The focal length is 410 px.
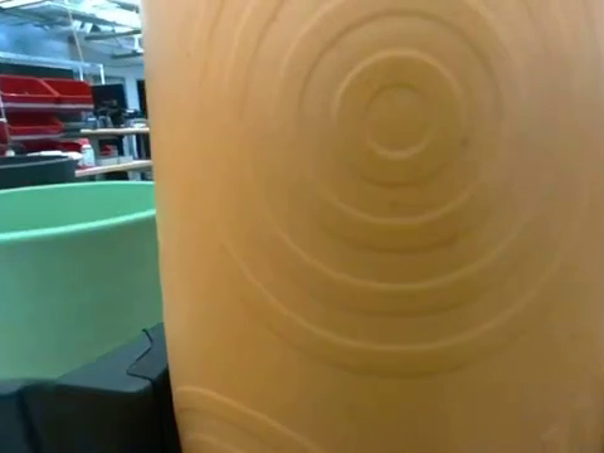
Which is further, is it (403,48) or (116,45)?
(116,45)

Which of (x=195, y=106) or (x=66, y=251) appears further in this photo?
(x=66, y=251)

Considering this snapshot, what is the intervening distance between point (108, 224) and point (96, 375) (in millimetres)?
53

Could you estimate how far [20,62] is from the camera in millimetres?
3917

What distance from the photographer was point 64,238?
10.0 cm

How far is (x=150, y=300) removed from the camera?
116mm

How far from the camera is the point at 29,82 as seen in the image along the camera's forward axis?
3.715 m

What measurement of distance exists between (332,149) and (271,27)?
1.6cm

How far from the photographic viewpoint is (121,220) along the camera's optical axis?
0.106 meters

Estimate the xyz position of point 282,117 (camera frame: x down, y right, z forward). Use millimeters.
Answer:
(-13, -2, 49)

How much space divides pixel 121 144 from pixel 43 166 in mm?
3921

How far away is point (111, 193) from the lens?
16.7cm

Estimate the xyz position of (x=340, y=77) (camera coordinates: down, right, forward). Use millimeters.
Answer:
(-17, 4, 47)

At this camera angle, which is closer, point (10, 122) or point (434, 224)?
point (434, 224)

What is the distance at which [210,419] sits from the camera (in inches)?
2.30

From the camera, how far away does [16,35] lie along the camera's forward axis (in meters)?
3.949

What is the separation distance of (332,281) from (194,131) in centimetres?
2.6

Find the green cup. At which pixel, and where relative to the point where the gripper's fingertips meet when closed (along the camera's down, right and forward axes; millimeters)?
[28, 277], offset (-7, -81, -9)
